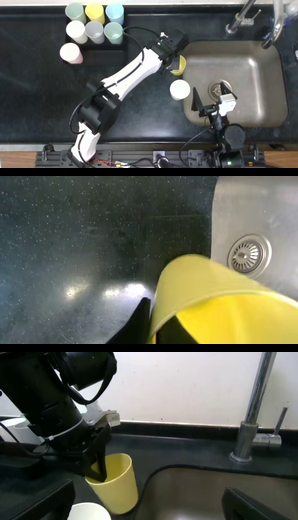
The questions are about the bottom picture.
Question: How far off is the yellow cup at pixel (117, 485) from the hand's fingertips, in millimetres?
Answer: 142 millimetres.

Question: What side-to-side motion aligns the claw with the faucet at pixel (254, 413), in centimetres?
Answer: 24.1 centimetres right.

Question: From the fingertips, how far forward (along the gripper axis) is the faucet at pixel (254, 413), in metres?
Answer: 0.272 metres.

